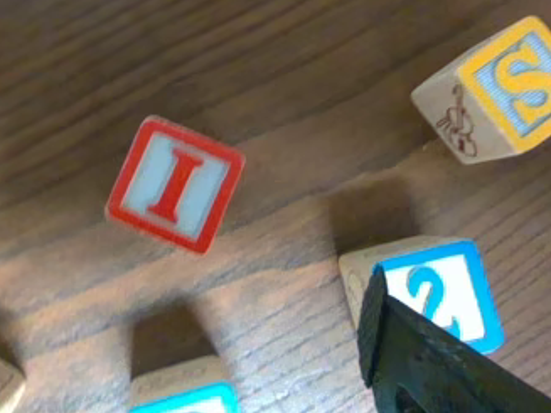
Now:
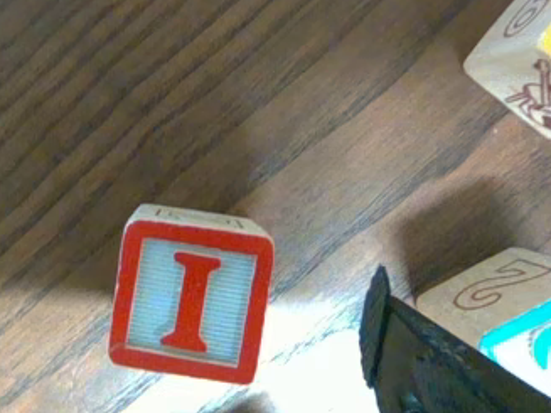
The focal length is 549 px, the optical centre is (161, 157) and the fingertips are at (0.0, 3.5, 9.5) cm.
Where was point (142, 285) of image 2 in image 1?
[144, 165]
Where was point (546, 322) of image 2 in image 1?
[421, 264]
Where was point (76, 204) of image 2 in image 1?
[102, 121]
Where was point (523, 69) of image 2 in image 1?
[446, 95]
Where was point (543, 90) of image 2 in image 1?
[458, 113]
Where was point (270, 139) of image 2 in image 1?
[259, 110]
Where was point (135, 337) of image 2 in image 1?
[129, 201]
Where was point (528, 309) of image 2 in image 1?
[410, 252]
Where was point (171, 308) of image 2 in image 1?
[160, 186]
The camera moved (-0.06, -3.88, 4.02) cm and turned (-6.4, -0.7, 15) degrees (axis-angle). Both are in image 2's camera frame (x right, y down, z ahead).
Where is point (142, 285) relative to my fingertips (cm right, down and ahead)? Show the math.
Same point in image 1: (144, 165)
Lens distortion: small
Corrected for the turn = (144, 165) rotated by (6.4, 0.7, -15) degrees = (145, 107)
Shift in y = 107 - 285 = -178 px
Pixels from centre = 107 - 157 = -50 px
Depth = (focal length * move down - pixels from centre * move ahead) / shift = (549 * (-3.88) - (-50) * 4.02) / (-178) = (-2130.12 - (-201)) / (-178) = -1929.12 / (-178) = 10.8 cm
Right of the camera = (x - centre x) * depth / focal length = (142 - 161) * 10.8 / 549 = -0.4 cm
Down from the camera = (y - centre y) * depth / focal length = (285 - 157) * 10.8 / 549 = 2.5 cm
Offset = (right, down, depth) - fingertips = (-0.4, 2.5, 10.8) - (0.0, 3.5, 9.5) = (-0.4, -1.0, 1.3) cm
Would closing now pinch that exact spot? no
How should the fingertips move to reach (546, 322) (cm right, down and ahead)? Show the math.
Same point in image 1: (421, 264)
Lens distortion: small
Corrected for the turn = (421, 264) rotated by (6.4, 0.7, -15) degrees = (438, 131)
Shift in y = 131 - 322 = -191 px
Pixels from centre = 131 - 157 = -26 px
Depth = (focal length * move down - pixels from centre * move ahead) / shift = (549 * (-3.88) - (-26) * 4.02) / (-191) = (-2130.12 - (-104.52)) / (-191) = -2025.6 / (-191) = 10.6 cm
Right of the camera = (x - centre x) * depth / focal length = (546 - 161) * 10.6 / 549 = 7.4 cm
Down from the camera = (y - centre y) * depth / focal length = (322 - 157) * 10.6 / 549 = 3.2 cm
Offset = (right, down, depth) - fingertips = (7.4, 3.2, 10.6) - (0.0, 3.5, 9.5) = (7.4, -0.3, 1.1) cm
Would closing now pinch that exact spot? no
